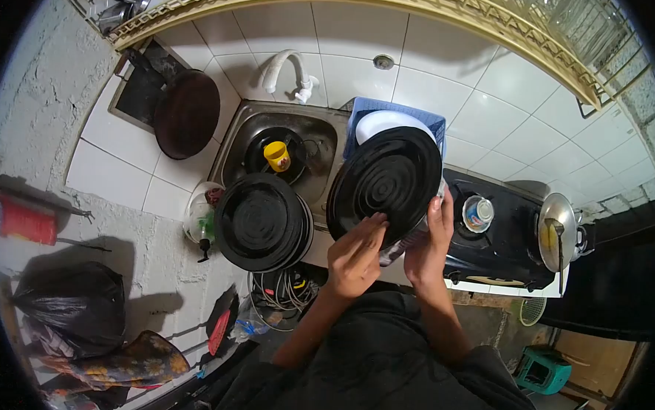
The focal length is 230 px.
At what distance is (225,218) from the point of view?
1.777ft

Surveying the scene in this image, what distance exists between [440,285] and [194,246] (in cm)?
80.5

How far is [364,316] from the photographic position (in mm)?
443

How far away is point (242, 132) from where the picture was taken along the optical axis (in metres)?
0.807

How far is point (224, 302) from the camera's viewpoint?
0.970 meters

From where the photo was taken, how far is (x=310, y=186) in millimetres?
851

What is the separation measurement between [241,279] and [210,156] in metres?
0.747

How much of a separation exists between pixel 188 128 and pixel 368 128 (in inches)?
19.43

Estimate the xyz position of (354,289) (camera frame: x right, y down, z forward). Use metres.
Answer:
(0.038, 0.121, 0.309)

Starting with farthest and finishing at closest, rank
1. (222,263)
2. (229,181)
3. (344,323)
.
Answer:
(222,263)
(229,181)
(344,323)

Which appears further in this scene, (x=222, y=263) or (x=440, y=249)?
(x=222, y=263)

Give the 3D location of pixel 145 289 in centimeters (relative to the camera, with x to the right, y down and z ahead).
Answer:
(-56.0, 26.0, 49.5)

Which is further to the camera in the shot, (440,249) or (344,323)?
(344,323)

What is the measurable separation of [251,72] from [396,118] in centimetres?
48.6

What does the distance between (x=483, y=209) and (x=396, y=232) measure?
0.468 meters

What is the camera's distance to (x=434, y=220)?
0.262 meters

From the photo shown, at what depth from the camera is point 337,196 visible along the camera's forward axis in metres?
0.416

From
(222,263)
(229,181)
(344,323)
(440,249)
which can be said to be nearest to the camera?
(440,249)

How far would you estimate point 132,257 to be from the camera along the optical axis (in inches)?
17.44

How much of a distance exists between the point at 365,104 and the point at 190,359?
1272 millimetres

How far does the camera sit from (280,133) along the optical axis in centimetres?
81.6

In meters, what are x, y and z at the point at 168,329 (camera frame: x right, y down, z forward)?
(-0.581, 0.455, 0.586)
